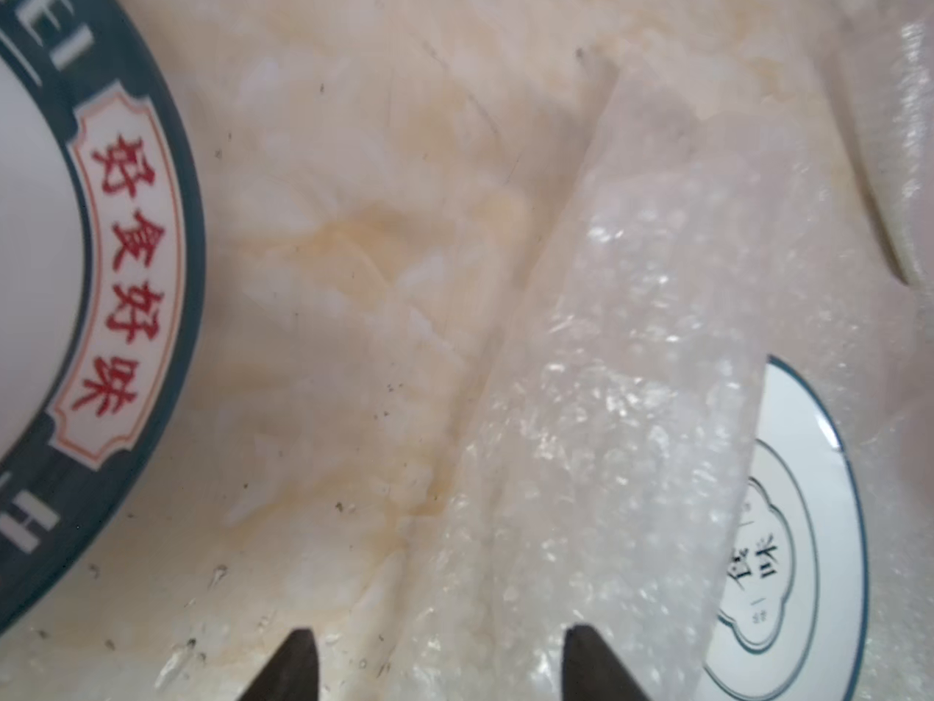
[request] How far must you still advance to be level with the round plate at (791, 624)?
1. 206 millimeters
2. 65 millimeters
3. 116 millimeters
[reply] 3
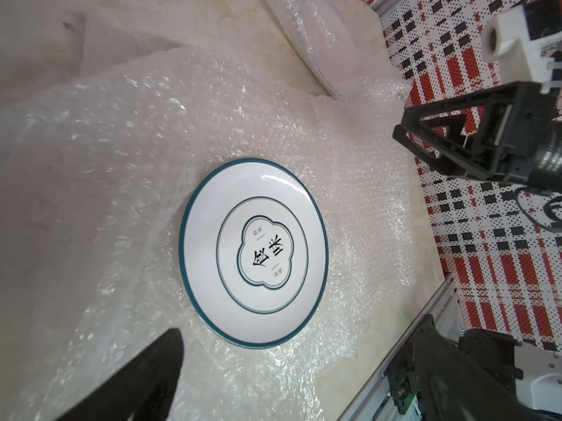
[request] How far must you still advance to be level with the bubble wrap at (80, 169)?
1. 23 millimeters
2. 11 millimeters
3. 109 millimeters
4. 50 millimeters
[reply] 3
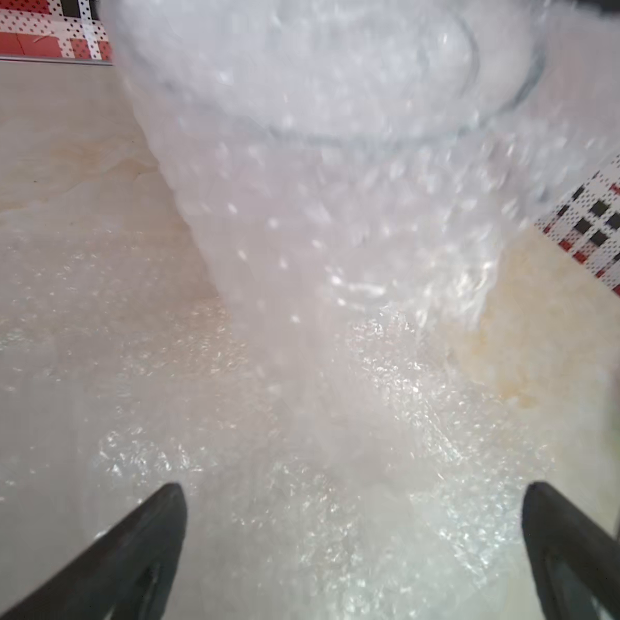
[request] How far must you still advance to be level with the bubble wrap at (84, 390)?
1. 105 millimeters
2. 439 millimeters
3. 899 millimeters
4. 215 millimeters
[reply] 1
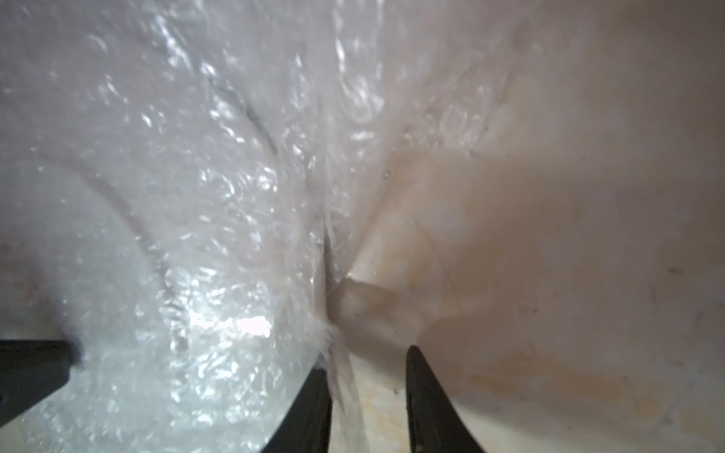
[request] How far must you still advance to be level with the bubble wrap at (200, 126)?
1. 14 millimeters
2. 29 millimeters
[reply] 2
